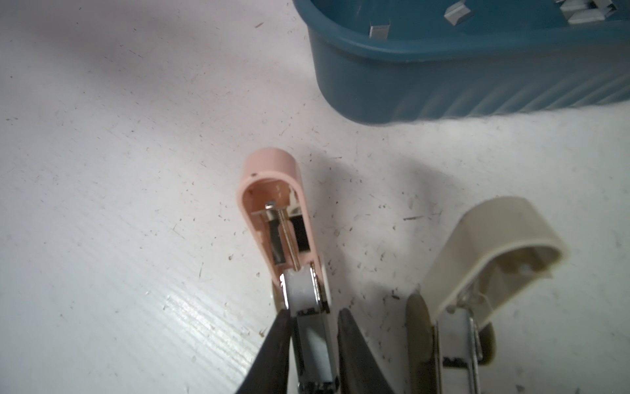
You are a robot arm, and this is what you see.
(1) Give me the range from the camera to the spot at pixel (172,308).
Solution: 124 mm
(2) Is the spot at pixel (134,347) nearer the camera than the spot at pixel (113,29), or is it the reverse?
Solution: The spot at pixel (134,347)
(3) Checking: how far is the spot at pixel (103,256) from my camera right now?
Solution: 135 mm
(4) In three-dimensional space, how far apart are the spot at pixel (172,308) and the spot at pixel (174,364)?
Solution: 26 mm
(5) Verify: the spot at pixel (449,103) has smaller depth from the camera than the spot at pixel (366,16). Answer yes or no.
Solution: Yes
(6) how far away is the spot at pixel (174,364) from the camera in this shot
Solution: 115 mm
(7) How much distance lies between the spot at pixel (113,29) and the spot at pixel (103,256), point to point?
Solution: 189 mm
